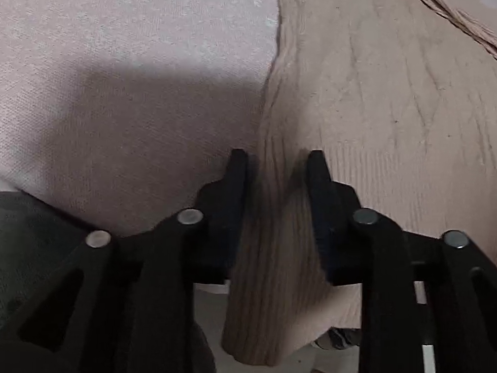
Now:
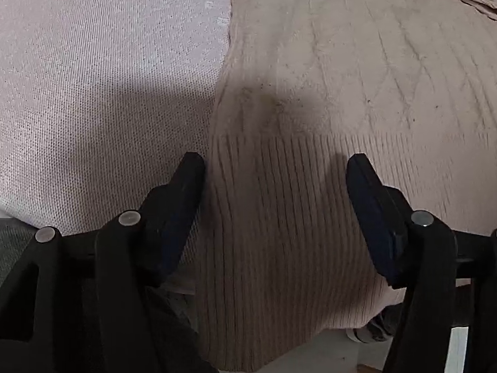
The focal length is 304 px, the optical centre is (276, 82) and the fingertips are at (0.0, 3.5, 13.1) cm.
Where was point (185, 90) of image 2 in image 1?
[234, 85]
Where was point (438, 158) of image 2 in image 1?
[445, 183]
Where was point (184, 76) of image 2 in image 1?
[234, 71]
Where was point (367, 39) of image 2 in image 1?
[396, 63]
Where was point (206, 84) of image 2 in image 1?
[254, 83]
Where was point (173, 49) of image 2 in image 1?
[224, 41]
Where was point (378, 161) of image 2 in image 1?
[398, 179]
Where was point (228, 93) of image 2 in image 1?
[281, 96]
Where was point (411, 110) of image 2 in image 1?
[429, 136]
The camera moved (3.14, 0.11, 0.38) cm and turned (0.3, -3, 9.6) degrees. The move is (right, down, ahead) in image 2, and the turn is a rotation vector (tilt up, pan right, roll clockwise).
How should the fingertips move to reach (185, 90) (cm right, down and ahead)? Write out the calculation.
Match in image 1: (234, 85)
Lens distortion: small
With the camera's turn undone = (234, 85) rotated by (-0.3, 3, -9.6) degrees = (251, 92)
Shift in x = 251 − 185 = 66 px
Pixels from centre = 251 − 276 = -25 px
Depth = (focal length × move right − pixels from centre × move ahead) ÷ shift = (304 × 3.14 − (-25) × 0.38) ÷ 66 = (954.56 − (-9.5)) ÷ 66 = 964.06 ÷ 66 = 14.6 cm
Right of the camera = (x − centre x) × depth ÷ focal length = (185 − 276) × 14.6 ÷ 304 = -4.4 cm
Down from the camera = (y − centre y) × depth ÷ focal length = (90 − 82) × 14.6 ÷ 304 = 0.4 cm
From the fingertips = (right, down, depth) − fingertips = (-4.4, 0.4, 14.6) − (0.0, 3.5, 13.1) = (-4.4, -3.1, 1.5) cm
Would the fingertips close on that exact spot? no
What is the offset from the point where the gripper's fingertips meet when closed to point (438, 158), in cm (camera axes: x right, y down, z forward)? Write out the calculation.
Match in image 1: (445, 183)
Lens distortion: too large to triangulate
Estimated depth ≈ 15.2 cm
Right of the camera ≈ 9.2 cm
Down from the camera ≈ 4.3 cm
From the fingertips = (right, down, depth) − fingertips = (9.2, 4.3, 15.2) − (0.0, 3.5, 13.1) = (9.2, 0.8, 2.1) cm
Would the fingertips close on that exact spot? no
